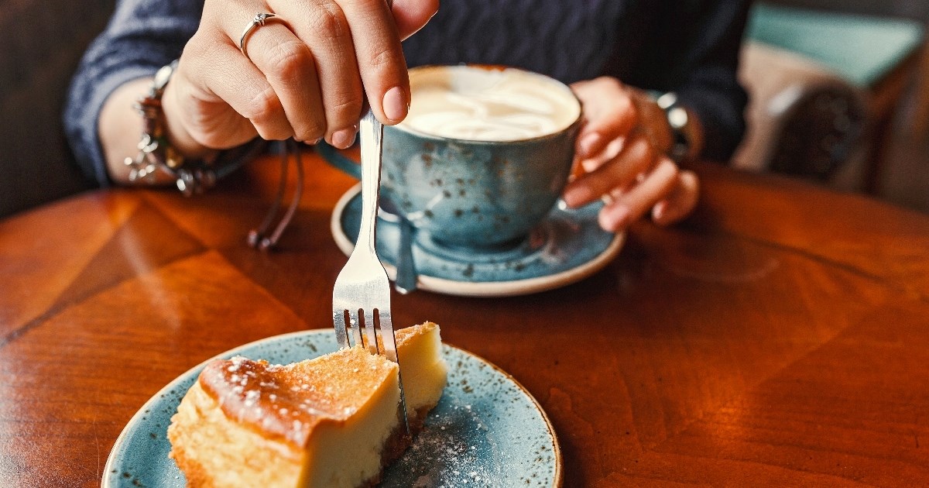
How wide does the hand have to open to take the ceramic cup at pixel (477, 154)? Round it.
Just about 11 centimeters.
length the saucer at pixel (492, 269) please
Round it.
I make the saucer at pixel (492, 269) about 14 centimeters.
Compute the real length of the beaded bracelet at pixel (162, 147). Round it.
7 centimeters or so.
